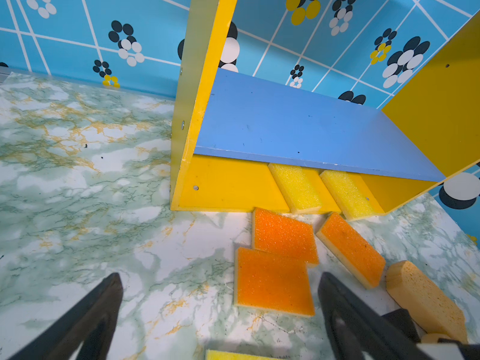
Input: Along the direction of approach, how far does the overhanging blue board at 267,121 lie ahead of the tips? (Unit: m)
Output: In the gripper's forward direction, the gap from the tips to the overhanging blue board at 267,121 measures 0.251 metres.
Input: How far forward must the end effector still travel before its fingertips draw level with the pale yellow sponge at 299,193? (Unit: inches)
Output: The fingertips would draw level with the pale yellow sponge at 299,193 after a forward move of 11.1 inches.
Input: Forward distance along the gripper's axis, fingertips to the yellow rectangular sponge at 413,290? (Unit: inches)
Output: The yellow rectangular sponge at 413,290 lies ahead of the gripper tips, along the gripper axis, by 6.1 inches.
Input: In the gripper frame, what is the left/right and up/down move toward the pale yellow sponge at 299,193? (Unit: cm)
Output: Aligning the claw with the pale yellow sponge at 299,193 in the gripper frame takes 17.0 centimetres to the right and 13.7 centimetres down.
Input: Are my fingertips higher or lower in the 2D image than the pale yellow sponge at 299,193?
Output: In the 2D image, the fingertips appear lower than the pale yellow sponge at 299,193.
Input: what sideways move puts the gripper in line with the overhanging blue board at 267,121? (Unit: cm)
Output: Relative to the jaws, the side-to-side position of the overhanging blue board at 267,121 is 8.1 centimetres to the right.
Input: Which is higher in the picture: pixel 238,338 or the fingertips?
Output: The fingertips are higher in the picture.
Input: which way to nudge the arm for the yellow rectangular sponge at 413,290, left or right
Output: Relative to the gripper, the yellow rectangular sponge at 413,290 is on the right.
